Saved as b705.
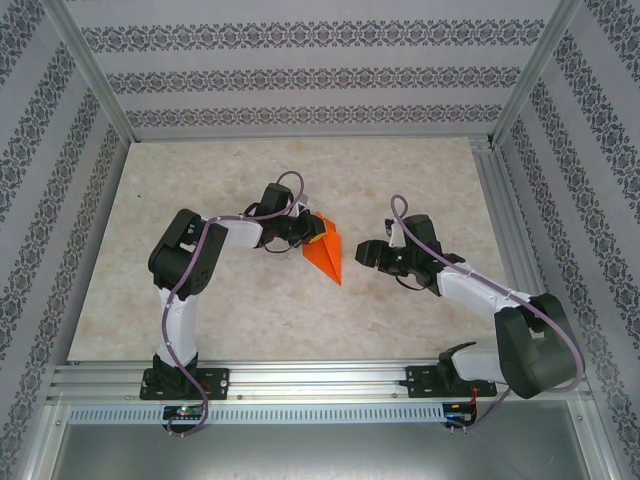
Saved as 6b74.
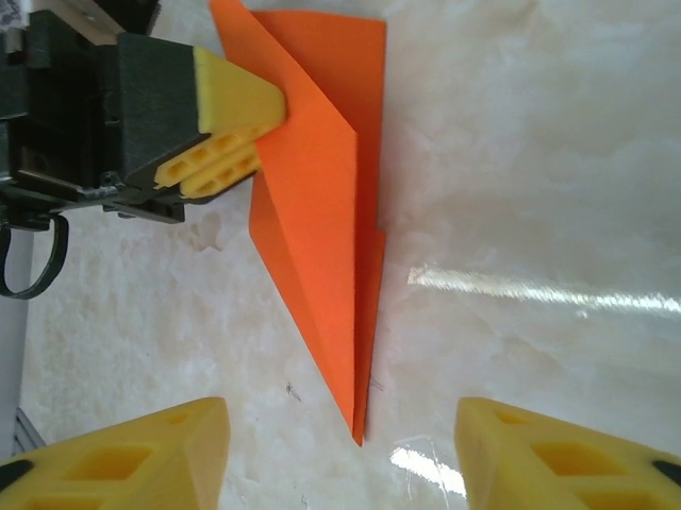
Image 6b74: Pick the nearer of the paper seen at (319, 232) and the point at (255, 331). paper seen at (319, 232)
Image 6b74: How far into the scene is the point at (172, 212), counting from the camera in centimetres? 20.4
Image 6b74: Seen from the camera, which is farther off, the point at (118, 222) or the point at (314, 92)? point at (118, 222)
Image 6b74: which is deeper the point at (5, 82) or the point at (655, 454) point at (5, 82)
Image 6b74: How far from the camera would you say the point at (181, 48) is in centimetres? 14.4
